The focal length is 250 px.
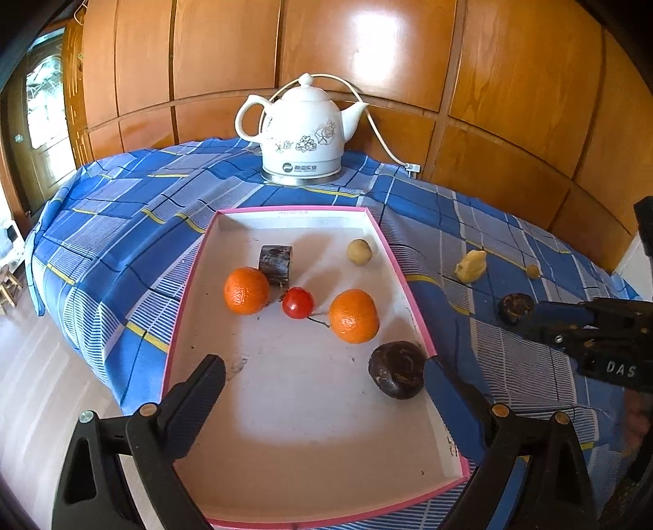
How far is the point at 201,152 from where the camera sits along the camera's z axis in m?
0.54

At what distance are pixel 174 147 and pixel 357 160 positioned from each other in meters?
0.55

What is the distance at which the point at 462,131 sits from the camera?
410mm

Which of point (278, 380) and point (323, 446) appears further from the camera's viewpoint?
point (278, 380)

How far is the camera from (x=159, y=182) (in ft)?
1.36

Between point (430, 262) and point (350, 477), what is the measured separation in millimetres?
249

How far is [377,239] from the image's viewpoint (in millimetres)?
264

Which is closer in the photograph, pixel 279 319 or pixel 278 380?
pixel 278 380

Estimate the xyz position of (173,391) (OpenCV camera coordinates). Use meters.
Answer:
(-0.056, 0.040, 0.075)

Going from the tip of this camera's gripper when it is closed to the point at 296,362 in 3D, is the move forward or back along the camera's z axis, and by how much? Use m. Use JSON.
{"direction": "forward", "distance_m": 0.053}

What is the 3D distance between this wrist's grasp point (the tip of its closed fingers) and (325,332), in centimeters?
7.4

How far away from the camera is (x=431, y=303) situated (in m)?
0.22

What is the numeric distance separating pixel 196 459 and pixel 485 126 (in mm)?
681

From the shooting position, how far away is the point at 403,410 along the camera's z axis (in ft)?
0.53

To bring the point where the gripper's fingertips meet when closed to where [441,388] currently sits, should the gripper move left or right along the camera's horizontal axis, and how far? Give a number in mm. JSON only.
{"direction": "right", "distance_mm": 49}

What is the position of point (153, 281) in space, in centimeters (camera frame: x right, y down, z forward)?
(-18.6, -0.3, 22.7)

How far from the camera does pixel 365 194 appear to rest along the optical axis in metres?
0.37

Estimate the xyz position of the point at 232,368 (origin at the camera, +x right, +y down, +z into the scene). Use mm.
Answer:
(-70, 64, 174)

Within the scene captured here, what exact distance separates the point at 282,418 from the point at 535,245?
55.1 centimetres

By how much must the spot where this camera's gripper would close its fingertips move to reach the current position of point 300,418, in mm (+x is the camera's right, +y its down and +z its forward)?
(-16, 57, 23)

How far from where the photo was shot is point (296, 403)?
161mm

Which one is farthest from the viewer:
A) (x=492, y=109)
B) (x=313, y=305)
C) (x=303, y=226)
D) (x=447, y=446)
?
(x=492, y=109)

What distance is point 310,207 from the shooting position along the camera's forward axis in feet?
0.95

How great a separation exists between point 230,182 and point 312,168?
0.14m

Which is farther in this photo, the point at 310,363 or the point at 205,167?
the point at 205,167

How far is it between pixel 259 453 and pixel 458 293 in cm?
25.3

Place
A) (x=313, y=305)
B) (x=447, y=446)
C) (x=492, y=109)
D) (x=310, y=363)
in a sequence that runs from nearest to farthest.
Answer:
1. (x=447, y=446)
2. (x=310, y=363)
3. (x=313, y=305)
4. (x=492, y=109)
